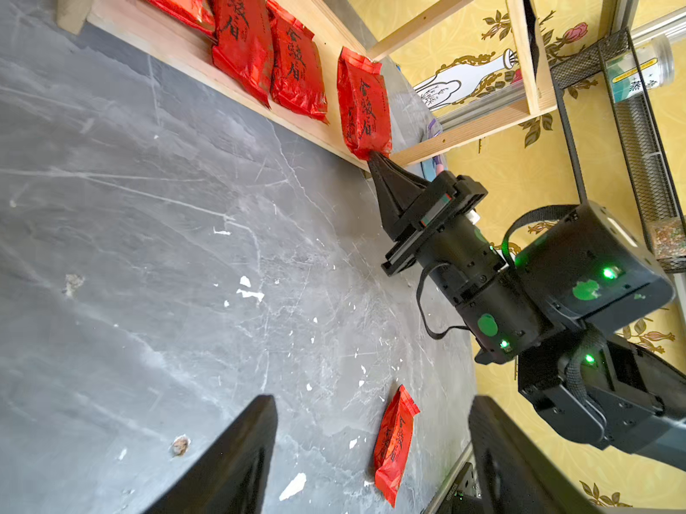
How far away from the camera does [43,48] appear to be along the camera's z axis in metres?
0.164

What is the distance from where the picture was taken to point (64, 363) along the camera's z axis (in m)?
0.154

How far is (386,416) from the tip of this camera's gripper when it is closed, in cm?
28.6

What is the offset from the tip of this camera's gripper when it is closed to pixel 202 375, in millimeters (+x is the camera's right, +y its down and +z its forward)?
(-100, 25, 104)

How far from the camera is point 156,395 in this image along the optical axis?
179 millimetres

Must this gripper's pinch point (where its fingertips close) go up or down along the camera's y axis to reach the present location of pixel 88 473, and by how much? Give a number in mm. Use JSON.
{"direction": "down", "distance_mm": 51}

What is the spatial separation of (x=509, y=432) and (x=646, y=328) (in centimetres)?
73.9

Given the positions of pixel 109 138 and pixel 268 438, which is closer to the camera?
pixel 268 438

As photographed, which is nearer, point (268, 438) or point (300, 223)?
point (268, 438)

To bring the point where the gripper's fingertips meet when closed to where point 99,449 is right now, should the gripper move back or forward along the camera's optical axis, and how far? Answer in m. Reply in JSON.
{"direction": "forward", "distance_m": 0.062}

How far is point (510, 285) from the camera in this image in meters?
0.205

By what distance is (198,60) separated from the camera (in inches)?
8.06

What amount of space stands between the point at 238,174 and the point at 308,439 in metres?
0.221

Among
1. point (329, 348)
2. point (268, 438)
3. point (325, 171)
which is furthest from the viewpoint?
point (325, 171)

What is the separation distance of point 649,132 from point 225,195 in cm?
75.7

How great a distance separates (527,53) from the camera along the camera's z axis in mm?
202

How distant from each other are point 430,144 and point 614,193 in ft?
1.761

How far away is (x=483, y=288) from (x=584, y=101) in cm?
71.5

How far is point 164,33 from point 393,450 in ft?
1.308

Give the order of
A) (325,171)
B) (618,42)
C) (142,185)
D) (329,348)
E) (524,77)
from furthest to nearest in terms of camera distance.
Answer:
1. (618,42)
2. (325,171)
3. (329,348)
4. (524,77)
5. (142,185)

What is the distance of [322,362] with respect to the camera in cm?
28.6

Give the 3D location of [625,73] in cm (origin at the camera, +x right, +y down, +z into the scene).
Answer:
(53.5, -32.5, 48.9)

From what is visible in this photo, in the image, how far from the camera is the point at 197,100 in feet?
0.743

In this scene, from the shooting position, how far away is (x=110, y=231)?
175 millimetres

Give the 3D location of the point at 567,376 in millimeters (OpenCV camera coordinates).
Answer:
(153, 77, 185)

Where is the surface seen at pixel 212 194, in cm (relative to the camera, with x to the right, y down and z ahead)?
(-9.7, -4.5, 22.4)

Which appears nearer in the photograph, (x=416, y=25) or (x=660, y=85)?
(x=416, y=25)
